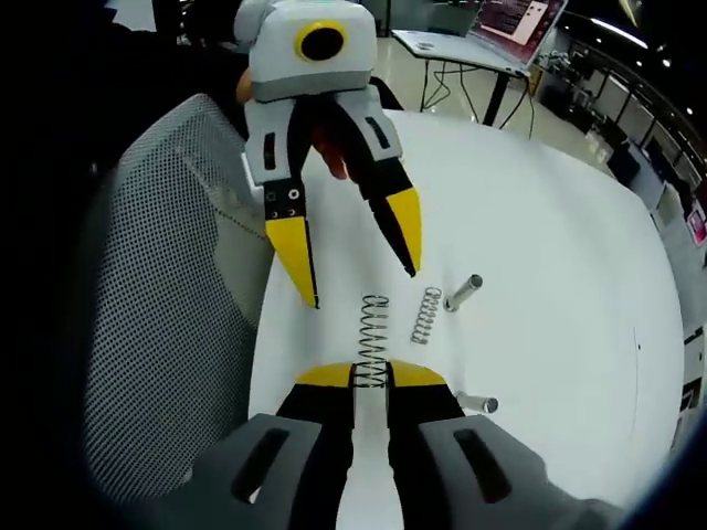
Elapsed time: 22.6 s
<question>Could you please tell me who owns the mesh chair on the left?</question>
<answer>Sorry, the photo can't tell me that.</answer>
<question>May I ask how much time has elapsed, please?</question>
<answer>22.6 seconds.</answer>
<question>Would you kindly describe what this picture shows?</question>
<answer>Two grippers with yellow-tipped fingers are over a white table holding metal coil springs and small metal cylinders, with a grey mesh chair to the left and a large room in the background.</answer>
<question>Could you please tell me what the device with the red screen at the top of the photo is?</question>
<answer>A laptop computer.</answer>
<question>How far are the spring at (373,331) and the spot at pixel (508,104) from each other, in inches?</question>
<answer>Straight line: 144.5 inches.</answer>
